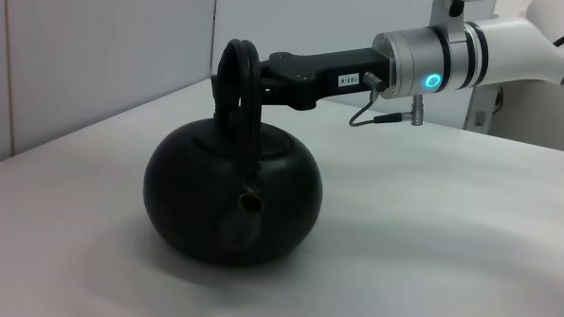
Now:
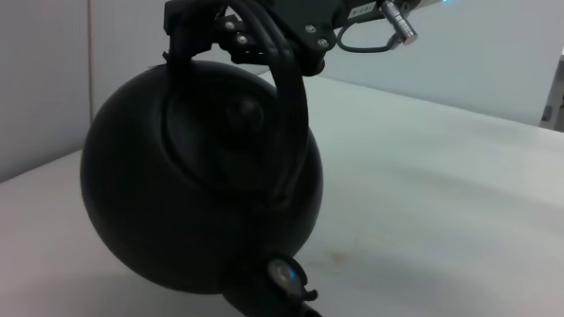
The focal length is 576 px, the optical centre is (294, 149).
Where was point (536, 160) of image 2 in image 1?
[457, 161]
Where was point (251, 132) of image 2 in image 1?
moved
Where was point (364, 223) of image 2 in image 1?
hidden
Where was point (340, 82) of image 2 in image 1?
hidden
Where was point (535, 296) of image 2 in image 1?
[446, 289]
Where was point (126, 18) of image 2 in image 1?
[48, 29]
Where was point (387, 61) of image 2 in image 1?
hidden
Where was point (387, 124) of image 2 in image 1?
[318, 130]
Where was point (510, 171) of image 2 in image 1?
[432, 172]
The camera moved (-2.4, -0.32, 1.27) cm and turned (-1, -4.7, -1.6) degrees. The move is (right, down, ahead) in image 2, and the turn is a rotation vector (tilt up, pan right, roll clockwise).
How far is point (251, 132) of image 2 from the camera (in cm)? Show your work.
Match in image 1: it moved, so can't triangulate
Depth ≈ 28.1 cm
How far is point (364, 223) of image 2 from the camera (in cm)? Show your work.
Match in image 1: hidden, so can't triangulate
Depth ≈ 47.5 cm
